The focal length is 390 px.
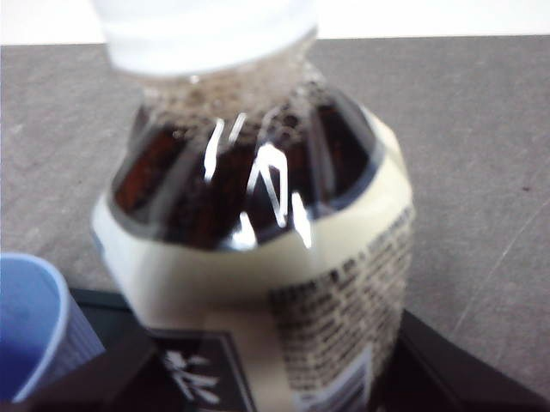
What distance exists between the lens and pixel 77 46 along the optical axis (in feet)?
1.954

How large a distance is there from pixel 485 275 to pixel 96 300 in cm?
26.0

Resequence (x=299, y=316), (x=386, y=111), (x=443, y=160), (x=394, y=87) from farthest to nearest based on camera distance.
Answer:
(x=394, y=87)
(x=386, y=111)
(x=443, y=160)
(x=299, y=316)

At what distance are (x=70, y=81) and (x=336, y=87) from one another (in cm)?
35.2

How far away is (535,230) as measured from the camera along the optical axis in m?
0.277

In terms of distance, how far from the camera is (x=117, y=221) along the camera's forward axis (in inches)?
2.52

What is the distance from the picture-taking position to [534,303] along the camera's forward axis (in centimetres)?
23.9

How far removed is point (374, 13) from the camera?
0.499 m

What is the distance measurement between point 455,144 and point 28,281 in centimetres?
33.5

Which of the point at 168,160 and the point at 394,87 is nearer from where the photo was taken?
the point at 168,160

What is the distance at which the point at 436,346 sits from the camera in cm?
8.3

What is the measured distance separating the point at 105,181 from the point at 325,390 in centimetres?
34.0

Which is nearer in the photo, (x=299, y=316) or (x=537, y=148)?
(x=299, y=316)

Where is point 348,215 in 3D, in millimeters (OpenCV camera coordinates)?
(11, 2, 64)

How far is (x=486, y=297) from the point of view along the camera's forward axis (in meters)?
0.245

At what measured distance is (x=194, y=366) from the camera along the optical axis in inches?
2.64

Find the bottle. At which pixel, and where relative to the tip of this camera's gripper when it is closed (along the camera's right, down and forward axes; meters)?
[258, 214], offset (-0.005, -0.028, -0.063)

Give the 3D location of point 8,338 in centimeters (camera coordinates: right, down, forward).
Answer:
(-12.9, 6.3, 18.2)
